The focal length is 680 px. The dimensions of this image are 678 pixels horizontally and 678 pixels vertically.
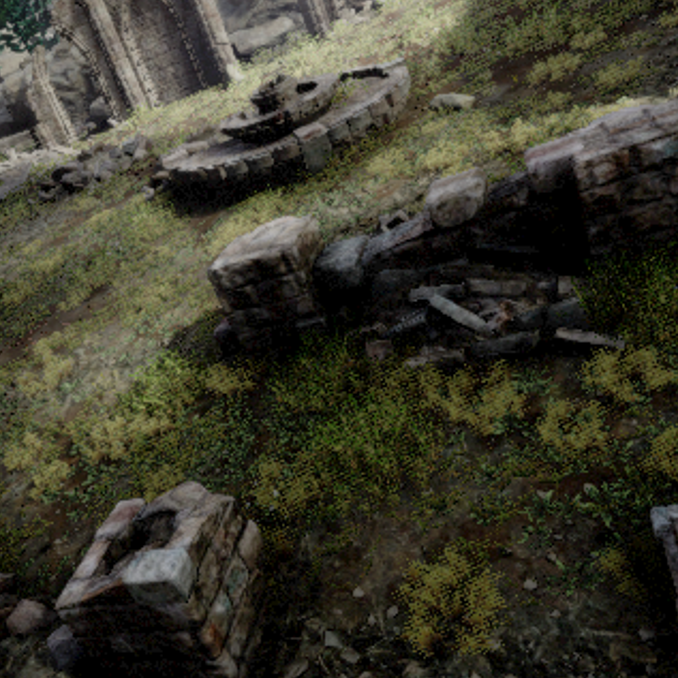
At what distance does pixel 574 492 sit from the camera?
630cm

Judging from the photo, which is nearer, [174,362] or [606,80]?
[174,362]

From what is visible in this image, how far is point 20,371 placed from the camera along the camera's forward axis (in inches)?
493

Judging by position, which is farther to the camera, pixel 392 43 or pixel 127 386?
pixel 392 43

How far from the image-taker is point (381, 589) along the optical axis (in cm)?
603

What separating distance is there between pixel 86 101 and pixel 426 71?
32586 millimetres

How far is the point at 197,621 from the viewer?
16.7ft

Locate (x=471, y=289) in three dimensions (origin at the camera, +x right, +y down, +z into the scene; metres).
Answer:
(1.54, -0.55, 8.56)

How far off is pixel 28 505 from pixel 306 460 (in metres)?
4.27

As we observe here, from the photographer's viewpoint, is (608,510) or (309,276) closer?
(608,510)

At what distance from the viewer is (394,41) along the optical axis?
68.0 feet

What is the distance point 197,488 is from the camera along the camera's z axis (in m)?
6.36

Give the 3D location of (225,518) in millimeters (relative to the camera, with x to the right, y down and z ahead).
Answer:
(-1020, 1597, 5838)

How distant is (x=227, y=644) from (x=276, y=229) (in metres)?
6.05

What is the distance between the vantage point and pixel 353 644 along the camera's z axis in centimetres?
563

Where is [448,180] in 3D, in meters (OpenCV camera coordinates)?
(1.32, -1.96, 9.09)

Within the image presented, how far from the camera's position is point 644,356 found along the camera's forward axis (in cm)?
728

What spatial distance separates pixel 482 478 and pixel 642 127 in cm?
436

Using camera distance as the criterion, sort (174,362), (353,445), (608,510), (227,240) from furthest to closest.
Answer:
(227,240), (174,362), (353,445), (608,510)

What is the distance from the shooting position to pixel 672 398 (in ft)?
22.4

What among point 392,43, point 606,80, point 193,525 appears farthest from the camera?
point 392,43

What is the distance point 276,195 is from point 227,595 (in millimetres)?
9935

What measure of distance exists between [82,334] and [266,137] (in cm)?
673
